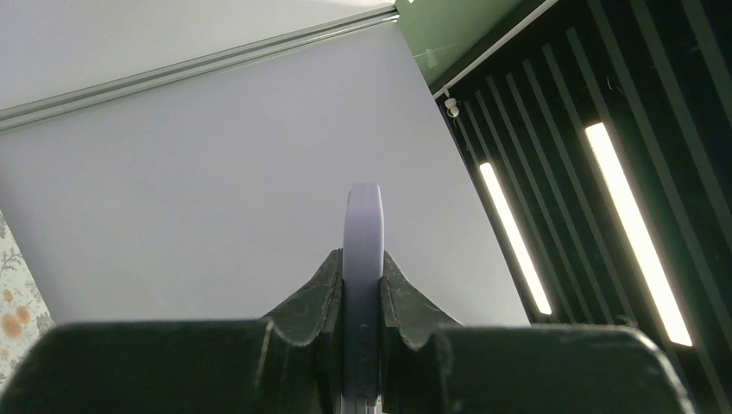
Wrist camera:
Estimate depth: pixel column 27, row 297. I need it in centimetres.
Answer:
Approximately 63.4 centimetres.
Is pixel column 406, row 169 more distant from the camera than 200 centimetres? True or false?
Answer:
False.
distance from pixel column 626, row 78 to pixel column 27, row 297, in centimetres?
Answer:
Approximately 209.1 centimetres.
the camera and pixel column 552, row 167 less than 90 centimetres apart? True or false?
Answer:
False.
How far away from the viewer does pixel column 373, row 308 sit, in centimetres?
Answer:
It's 10.7 centimetres away.
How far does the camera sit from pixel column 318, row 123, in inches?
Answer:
34.7 inches from the camera.
